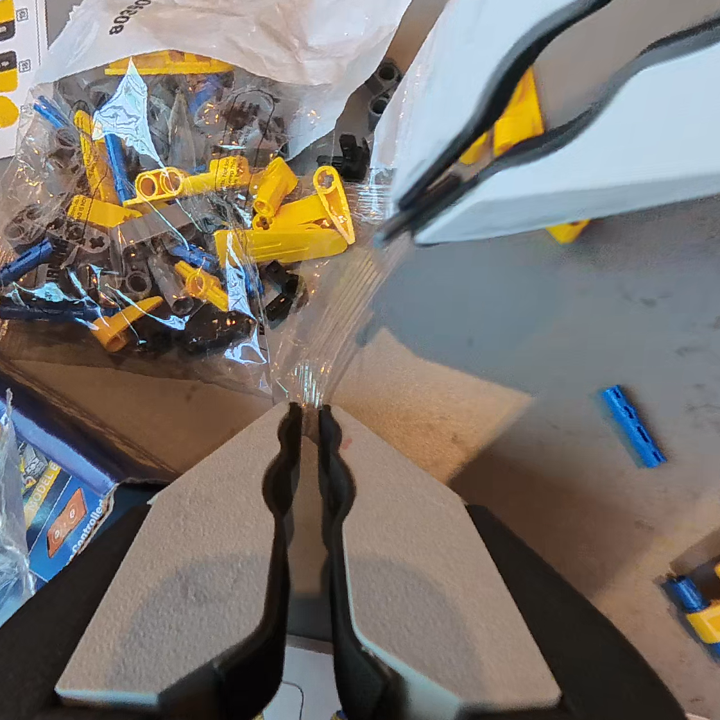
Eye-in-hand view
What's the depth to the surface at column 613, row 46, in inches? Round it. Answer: about 7 inches
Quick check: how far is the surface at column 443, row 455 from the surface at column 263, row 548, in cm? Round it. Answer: about 8 centimetres
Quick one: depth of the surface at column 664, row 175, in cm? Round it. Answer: about 9 centimetres
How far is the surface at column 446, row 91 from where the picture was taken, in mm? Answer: about 105 millimetres
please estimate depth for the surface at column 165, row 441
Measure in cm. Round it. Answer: about 15 centimetres
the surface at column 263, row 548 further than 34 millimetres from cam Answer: yes
